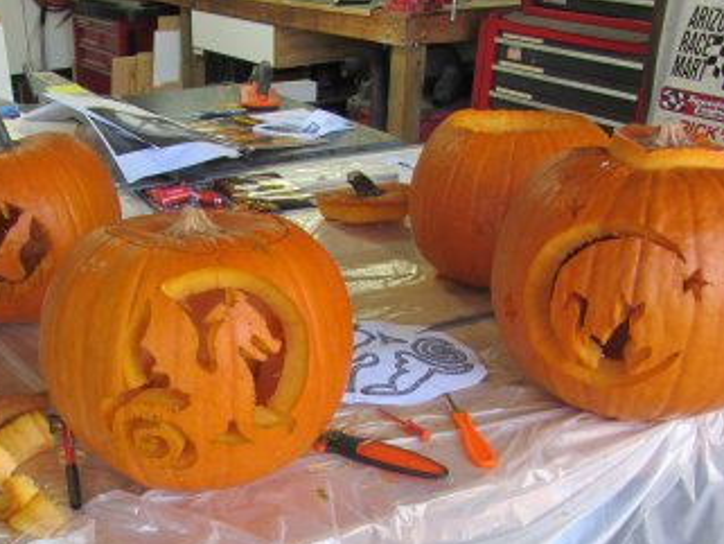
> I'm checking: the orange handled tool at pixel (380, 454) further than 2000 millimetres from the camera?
Nope
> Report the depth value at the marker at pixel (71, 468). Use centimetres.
130.9 centimetres
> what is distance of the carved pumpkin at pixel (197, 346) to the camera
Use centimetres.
121.3 centimetres
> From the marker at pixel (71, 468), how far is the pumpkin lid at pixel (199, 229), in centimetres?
28.3 centimetres
